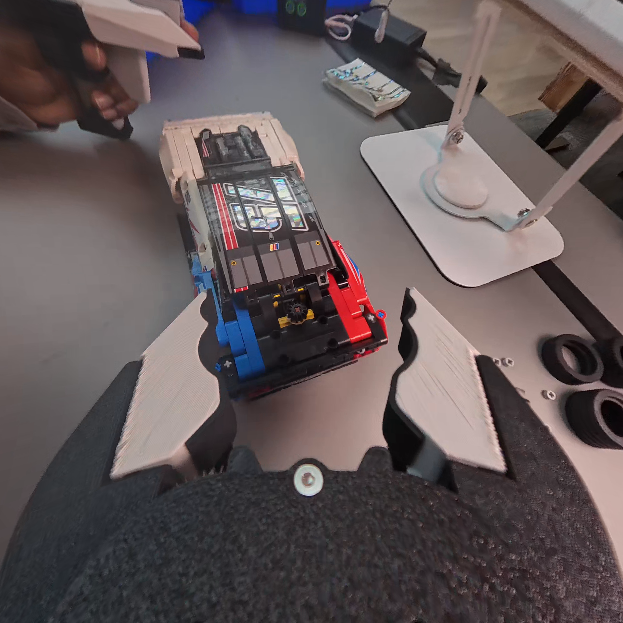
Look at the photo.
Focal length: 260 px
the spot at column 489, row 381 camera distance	7.8 centimetres
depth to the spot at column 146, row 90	19.8 centimetres
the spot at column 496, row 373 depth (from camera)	8.1 centimetres
